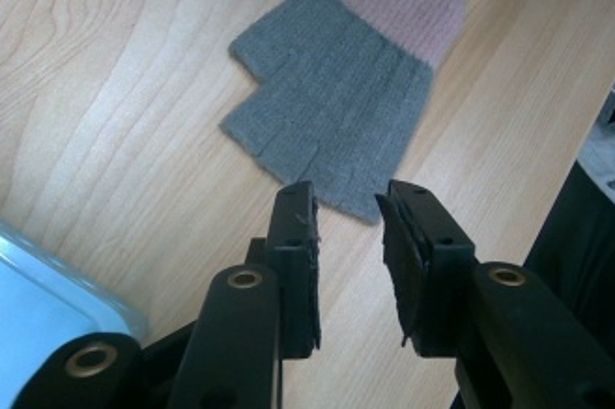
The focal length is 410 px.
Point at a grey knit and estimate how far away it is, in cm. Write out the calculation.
Location: (324, 124)
Edges: (252, 69), (410, 136)
Size in the image = sqrt((410 - 252)^2 + (136 - 69)^2) = 172 px
True size: about 9.4 cm
Distance from the camera = focal length * true size / size in the image = 410 * 9.4 / 172 = 22.4 cm
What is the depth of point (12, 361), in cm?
17.2
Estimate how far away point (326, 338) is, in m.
0.205
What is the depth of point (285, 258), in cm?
8.1
